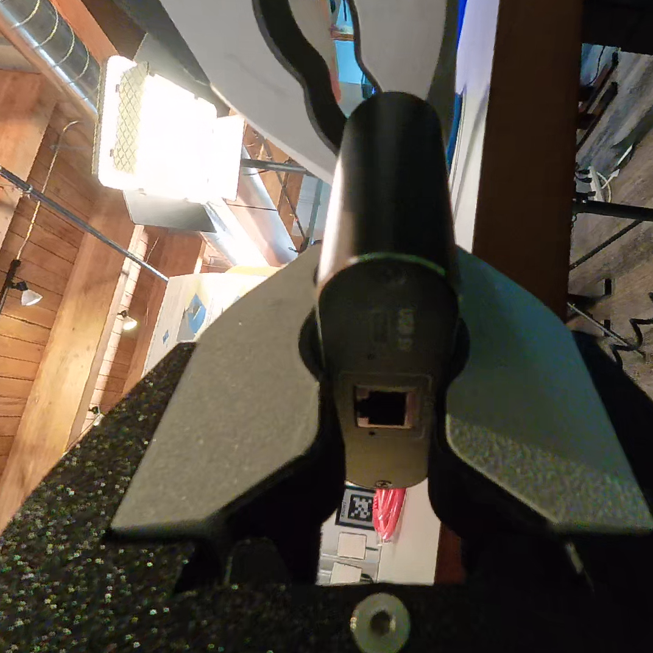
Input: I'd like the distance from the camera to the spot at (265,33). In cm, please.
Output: 11 cm or so.
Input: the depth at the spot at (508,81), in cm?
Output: Looks like 16 cm.
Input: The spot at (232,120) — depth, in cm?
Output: 102 cm.
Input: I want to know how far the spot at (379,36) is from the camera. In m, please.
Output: About 0.11 m.
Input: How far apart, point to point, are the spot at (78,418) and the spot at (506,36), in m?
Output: About 4.12 m.
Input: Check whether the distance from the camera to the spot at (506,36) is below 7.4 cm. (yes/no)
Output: no
